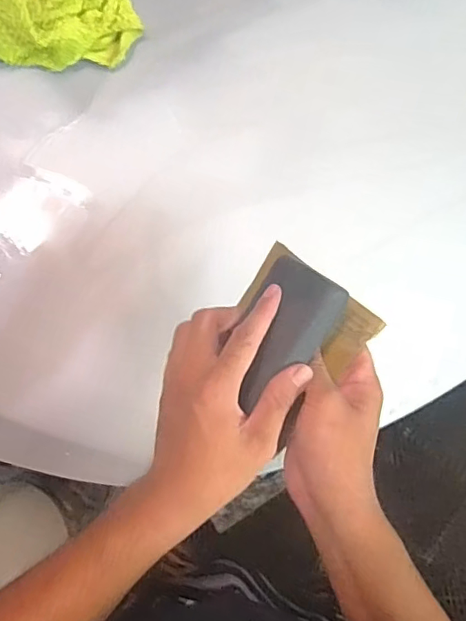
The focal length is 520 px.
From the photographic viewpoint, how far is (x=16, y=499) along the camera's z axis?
4.055ft

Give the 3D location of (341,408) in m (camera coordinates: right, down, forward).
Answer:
(0.075, 0.067, 0.366)

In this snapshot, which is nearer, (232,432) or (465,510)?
(232,432)

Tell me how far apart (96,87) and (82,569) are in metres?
0.47

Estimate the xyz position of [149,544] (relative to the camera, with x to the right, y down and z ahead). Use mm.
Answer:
(-53, 147, 340)

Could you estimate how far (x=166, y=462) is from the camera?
1.172 ft

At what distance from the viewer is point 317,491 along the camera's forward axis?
36.1 centimetres

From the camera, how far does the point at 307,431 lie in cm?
36.6

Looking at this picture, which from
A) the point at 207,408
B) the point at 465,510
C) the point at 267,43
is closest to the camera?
the point at 207,408

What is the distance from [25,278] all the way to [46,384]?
113 mm

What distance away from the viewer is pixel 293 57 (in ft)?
2.00

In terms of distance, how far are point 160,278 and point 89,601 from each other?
1.024 feet

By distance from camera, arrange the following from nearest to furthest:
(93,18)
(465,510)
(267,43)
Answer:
1. (93,18)
2. (267,43)
3. (465,510)

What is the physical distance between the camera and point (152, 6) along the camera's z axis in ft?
1.84

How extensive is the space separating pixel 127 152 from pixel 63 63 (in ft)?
0.39

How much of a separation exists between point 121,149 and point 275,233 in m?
0.20

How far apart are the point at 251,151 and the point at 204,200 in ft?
0.28

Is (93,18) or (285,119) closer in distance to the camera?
(93,18)

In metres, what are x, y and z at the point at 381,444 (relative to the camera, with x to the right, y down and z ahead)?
(0.391, 0.349, 1.411)

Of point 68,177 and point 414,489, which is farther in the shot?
point 414,489

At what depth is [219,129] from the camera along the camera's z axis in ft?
1.93

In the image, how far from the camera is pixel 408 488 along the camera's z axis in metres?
1.37

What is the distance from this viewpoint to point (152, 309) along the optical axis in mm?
560
